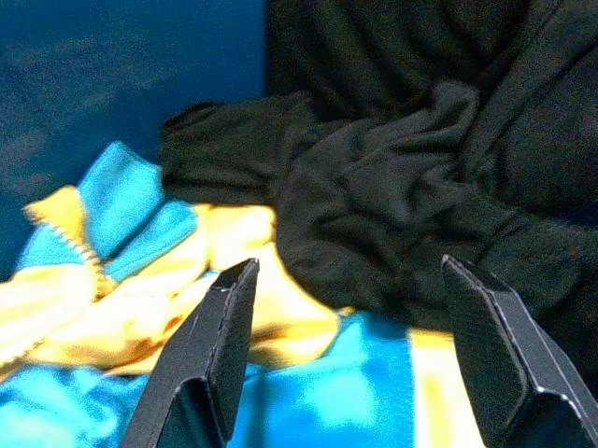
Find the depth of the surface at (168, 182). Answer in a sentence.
It's roughly 17.7 cm from the lens.

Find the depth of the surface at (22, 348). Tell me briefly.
Somewhere near 13.5 cm.

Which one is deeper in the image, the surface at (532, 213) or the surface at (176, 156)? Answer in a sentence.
The surface at (176, 156) lies farther out.

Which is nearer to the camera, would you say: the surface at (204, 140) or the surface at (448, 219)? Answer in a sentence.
That's the surface at (448, 219).

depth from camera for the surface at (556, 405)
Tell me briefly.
Looks like 6.5 cm.

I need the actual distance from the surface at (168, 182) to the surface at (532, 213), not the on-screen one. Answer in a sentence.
They're about 14.8 cm apart.

